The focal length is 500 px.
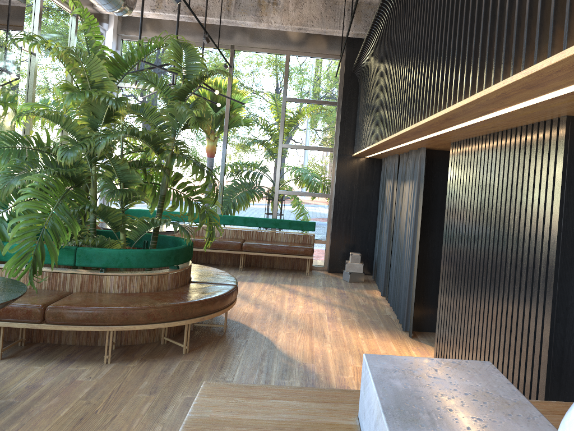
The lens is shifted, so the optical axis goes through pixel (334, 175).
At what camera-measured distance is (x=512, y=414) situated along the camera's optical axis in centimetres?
94

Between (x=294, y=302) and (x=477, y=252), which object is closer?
(x=477, y=252)

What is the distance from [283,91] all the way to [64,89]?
4456mm

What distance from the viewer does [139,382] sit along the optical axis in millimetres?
3681

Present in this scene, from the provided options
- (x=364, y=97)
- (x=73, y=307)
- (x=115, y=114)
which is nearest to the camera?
(x=73, y=307)

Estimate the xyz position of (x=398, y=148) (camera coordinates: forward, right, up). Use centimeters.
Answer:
(578, 75, 32)

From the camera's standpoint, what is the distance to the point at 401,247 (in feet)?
20.0

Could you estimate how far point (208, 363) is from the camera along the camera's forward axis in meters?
4.14

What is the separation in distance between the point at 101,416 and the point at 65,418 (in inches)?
8.0

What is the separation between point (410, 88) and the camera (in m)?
4.05

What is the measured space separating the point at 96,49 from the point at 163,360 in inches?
128

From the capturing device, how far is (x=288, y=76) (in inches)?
345

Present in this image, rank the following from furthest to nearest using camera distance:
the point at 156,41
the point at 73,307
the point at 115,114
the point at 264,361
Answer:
the point at 156,41
the point at 115,114
the point at 264,361
the point at 73,307

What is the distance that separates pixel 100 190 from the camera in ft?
14.2

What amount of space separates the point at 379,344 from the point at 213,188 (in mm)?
2318

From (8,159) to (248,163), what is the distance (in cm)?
446

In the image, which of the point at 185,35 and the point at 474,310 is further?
the point at 185,35

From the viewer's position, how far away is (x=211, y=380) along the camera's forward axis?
12.5 ft

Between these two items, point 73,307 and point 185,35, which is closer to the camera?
point 73,307

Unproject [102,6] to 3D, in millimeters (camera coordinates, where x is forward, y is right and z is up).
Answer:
(6146, -2864, 2087)

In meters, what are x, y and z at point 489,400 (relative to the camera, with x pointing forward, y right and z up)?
(0.99, 0.31, -0.45)

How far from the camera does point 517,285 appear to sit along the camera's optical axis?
2916 mm

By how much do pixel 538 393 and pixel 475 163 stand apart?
1750mm
